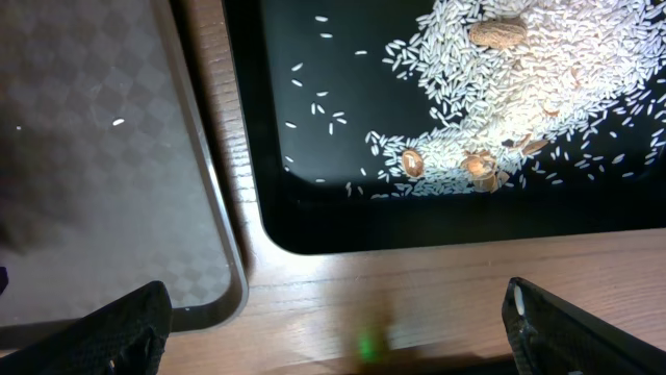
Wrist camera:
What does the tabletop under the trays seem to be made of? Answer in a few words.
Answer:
Wood or wood-look laminate
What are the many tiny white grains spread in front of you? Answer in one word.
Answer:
Rice
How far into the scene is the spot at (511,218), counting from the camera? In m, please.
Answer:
0.212
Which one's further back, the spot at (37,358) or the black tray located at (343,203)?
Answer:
black tray located at (343,203)
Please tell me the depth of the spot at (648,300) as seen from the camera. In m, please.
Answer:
0.296
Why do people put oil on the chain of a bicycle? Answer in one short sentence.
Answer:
Oil reduces friction and wear and helps prevent rust.
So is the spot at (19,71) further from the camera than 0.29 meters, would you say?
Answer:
no
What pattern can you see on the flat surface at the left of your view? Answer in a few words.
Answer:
A checkered diamond pattern
